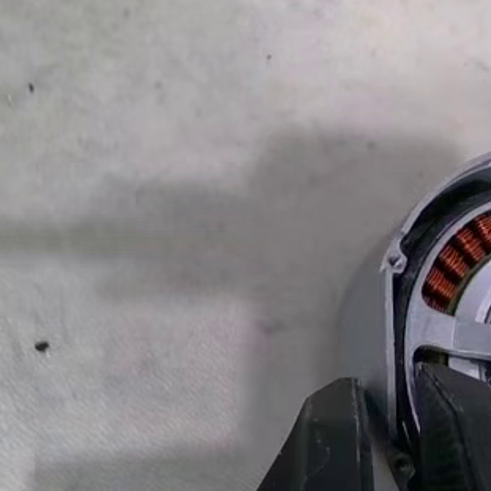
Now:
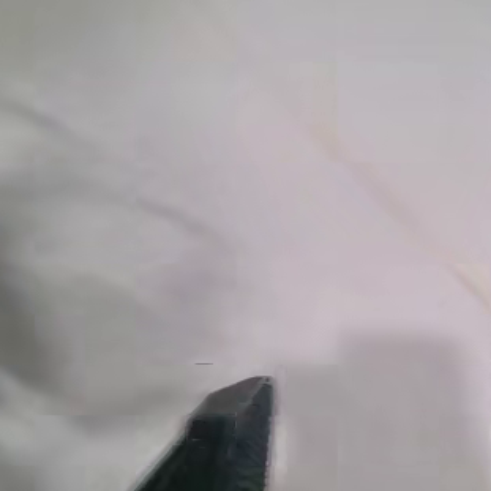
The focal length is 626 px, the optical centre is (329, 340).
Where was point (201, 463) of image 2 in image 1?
on the gripper
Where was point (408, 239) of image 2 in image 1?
out of view
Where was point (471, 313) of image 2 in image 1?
out of view
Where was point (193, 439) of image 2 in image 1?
on the gripper
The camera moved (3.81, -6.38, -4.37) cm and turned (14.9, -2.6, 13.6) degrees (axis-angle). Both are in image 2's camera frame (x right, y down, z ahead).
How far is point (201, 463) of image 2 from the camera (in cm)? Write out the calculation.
Same point in image 1: it moves with the camera, so can't triangulate
Depth ~ 7.3 cm
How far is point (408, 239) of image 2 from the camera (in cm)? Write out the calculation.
Same point in image 1: out of view, so can't triangulate
Depth ~ 29.4 cm
